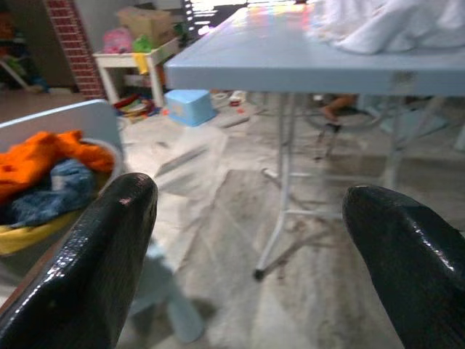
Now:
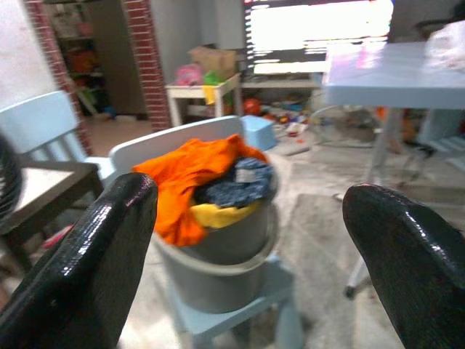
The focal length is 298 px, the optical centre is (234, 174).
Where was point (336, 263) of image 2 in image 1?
[251, 244]
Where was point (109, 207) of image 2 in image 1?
on the gripper
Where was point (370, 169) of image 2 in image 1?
[278, 146]
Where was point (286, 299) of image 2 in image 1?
[169, 296]
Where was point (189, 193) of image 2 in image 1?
out of view
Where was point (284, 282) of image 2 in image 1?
[163, 280]
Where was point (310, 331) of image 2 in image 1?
[212, 318]
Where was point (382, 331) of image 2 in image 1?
[283, 313]
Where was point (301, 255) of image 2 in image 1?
[218, 237]
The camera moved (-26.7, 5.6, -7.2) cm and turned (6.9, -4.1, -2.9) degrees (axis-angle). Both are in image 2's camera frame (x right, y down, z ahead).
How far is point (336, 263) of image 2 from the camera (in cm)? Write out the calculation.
Match in image 1: (251, 244)
Lens distortion: small
With the camera's turn undone = (251, 244) rotated by (-6.9, 4.1, 2.9) degrees = (269, 285)
Disparity in x = 269 − 336 = -67 px
Pixels from centre = 269 − 234 = 35 px
Depth = (focal length × move right − pixels from centre × move ahead) ÷ disparity = (298 × (-26.7) − 35 × (-7.2)) ÷ (-67) = (-7956.6 − (-252)) ÷ (-67) = -7704.6 ÷ (-67) = 115.0 cm
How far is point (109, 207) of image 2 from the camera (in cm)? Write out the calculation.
Match in image 1: it moves with the camera, so can't triangulate
Depth by eye ≈ 7.3 cm
